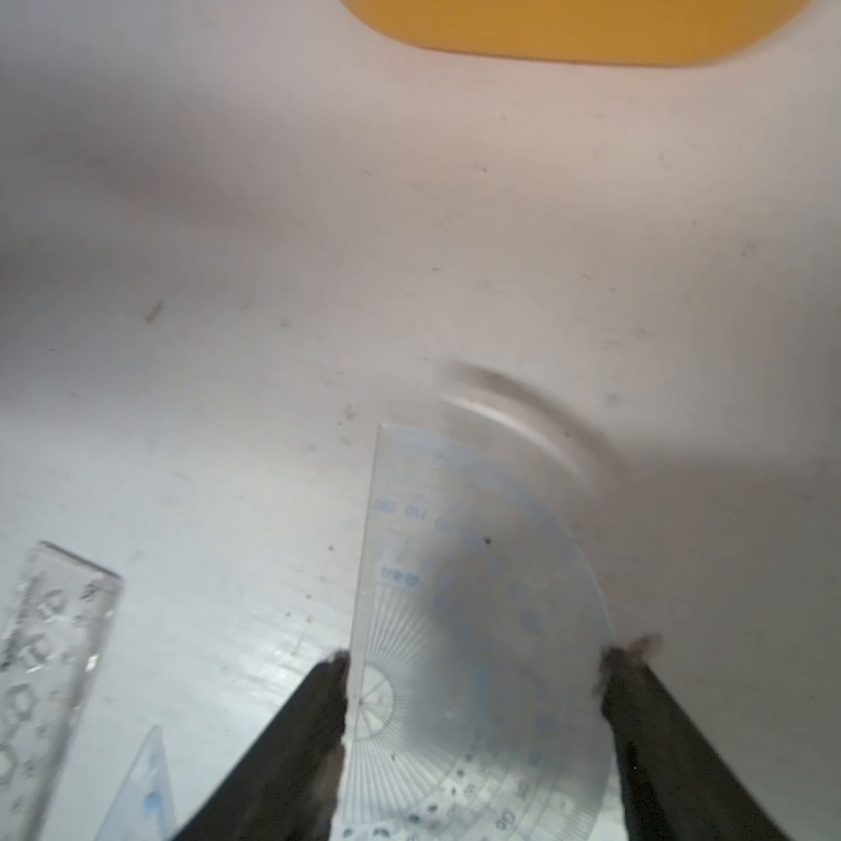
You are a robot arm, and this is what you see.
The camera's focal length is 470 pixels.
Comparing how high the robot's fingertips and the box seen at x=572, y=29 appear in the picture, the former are lower.
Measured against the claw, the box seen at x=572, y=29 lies right.
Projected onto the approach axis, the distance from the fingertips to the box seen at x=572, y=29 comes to 9 centimetres.
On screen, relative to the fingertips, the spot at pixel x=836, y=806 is lower.
